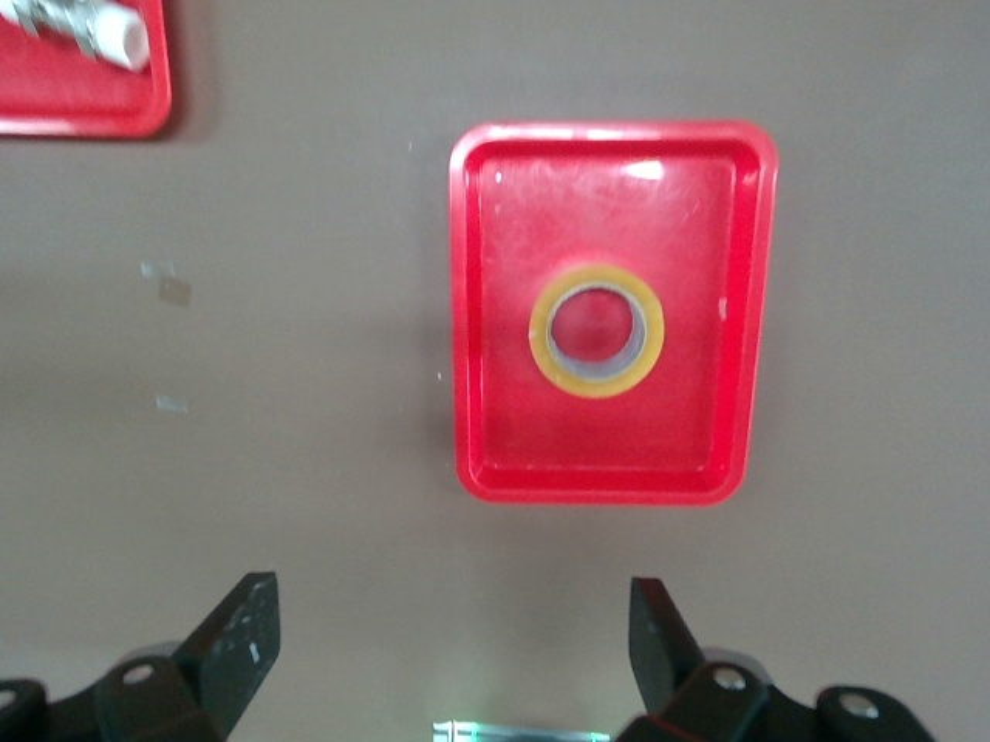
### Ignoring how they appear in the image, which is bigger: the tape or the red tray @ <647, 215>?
the red tray

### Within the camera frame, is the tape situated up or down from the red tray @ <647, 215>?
down

